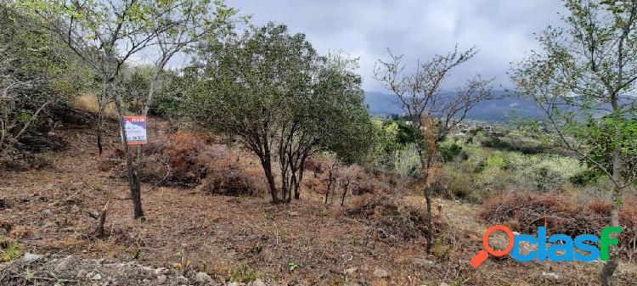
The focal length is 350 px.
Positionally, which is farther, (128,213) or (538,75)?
(128,213)

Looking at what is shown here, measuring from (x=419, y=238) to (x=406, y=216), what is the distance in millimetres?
658

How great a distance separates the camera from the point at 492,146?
4353 cm

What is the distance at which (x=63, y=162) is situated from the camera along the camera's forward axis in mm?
11836

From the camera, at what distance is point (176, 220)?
24.0ft

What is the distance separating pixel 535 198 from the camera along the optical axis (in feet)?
40.9

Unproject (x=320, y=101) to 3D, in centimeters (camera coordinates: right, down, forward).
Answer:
(5, -102, 844)

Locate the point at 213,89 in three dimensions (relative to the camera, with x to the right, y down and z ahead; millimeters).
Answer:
(-2345, -1196, 7730)

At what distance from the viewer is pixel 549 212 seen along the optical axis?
38.1 ft

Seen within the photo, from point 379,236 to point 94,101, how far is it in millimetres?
16339

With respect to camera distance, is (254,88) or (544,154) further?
(254,88)

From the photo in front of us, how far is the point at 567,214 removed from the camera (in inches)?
444

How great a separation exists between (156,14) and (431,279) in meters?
6.31

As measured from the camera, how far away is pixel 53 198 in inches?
302

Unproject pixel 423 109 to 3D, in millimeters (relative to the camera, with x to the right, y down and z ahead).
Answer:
(1822, -576, 6008)

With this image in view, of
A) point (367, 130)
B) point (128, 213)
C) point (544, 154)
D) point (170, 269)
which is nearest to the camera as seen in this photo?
point (170, 269)

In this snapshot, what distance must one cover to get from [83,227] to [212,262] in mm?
2725

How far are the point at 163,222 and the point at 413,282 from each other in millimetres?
4921

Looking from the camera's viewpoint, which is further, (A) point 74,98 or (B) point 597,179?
(A) point 74,98

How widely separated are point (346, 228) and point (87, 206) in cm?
577

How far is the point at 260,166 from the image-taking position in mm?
14484

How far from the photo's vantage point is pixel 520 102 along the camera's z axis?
5602mm

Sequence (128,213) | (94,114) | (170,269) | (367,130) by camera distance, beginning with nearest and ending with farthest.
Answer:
(170,269) → (128,213) → (367,130) → (94,114)
